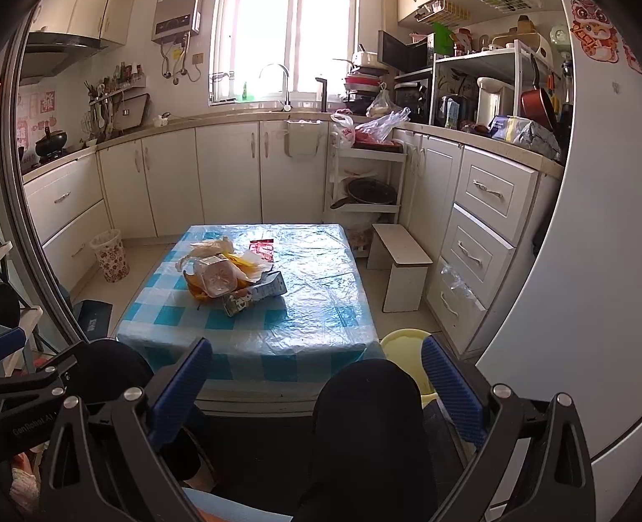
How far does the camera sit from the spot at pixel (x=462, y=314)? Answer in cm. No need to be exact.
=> Maybe 78 cm.
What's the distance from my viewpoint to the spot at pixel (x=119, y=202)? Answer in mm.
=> 1255 mm.
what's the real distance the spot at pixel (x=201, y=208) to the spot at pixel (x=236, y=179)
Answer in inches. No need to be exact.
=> Somewhere around 11 in.
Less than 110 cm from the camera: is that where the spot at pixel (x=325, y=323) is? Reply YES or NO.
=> YES.
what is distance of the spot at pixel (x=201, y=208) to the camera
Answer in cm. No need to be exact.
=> Approximately 140 cm.
